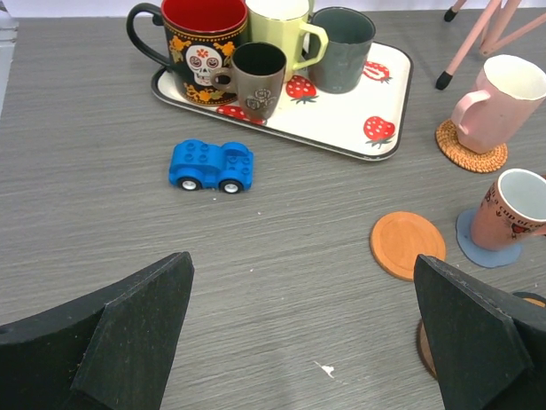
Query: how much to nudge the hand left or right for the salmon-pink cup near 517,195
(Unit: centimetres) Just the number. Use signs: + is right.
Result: 23.6
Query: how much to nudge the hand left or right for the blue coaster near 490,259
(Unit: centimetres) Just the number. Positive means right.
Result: 22.0
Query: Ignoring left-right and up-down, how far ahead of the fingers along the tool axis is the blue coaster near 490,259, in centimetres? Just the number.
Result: 16.8
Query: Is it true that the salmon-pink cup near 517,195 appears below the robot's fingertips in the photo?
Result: no
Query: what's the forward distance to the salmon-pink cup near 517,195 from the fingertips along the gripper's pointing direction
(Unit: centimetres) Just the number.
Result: 20.6
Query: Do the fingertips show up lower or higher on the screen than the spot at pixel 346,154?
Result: lower
